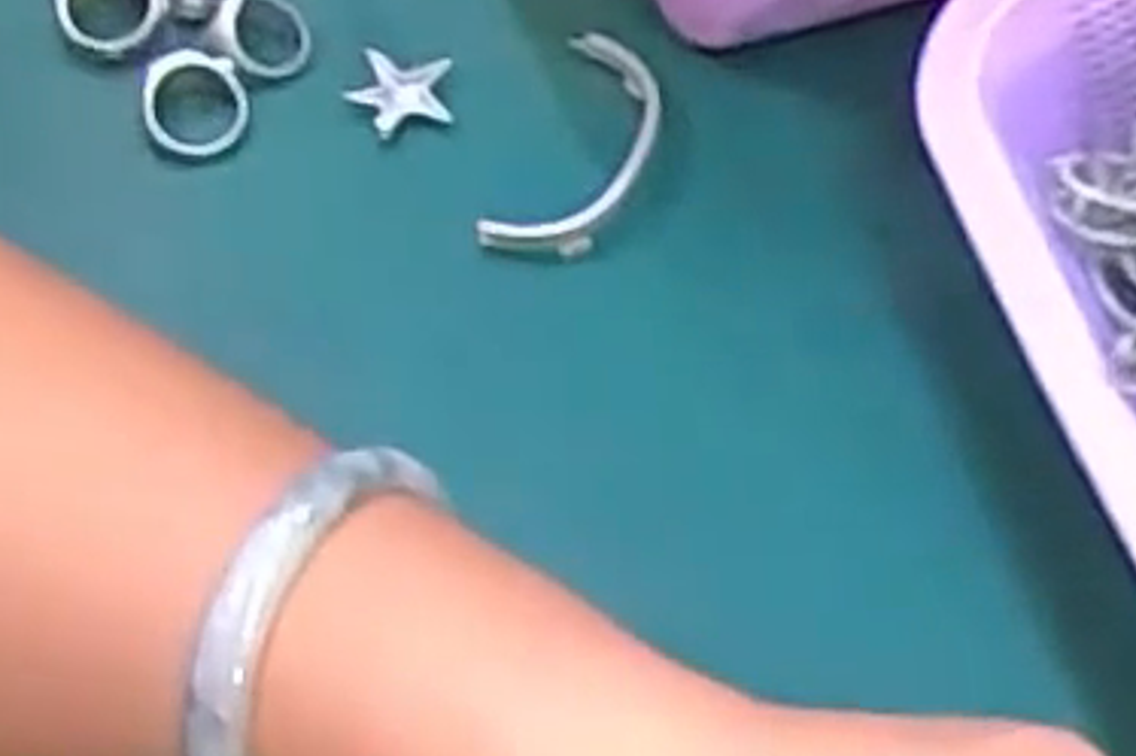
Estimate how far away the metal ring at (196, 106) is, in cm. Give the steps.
Opposite edges: (195, 48), (195, 165)
True size ≈ 2.7 cm
Size in the image = 165 - 48 = 117 px
Focal length ≈ 1880 px
Distance = focal length · true size / size in the image = 1880 · 2.7 / 117 = 43.4 cm
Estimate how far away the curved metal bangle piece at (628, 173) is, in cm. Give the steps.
Opposite edges: (629, 45), (518, 258)
True size ≈ 5.4 cm
Size in the image = √((629 - 518)² + (258 - 45)²) = 240 px
Distance = focal length · true size / size in the image = 1880 · 5.4 / 240 = 42.3 cm
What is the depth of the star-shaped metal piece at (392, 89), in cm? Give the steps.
Opposite edges: (344, 99), (445, 98)
True size ≈ 2.3 cm
Size in the image = √((445 - 344)² + (99 - 98)²) = 101 px
Distance = focal length · true size / size in the image = 1880 · 2.3 / 101 = 42.8 cm
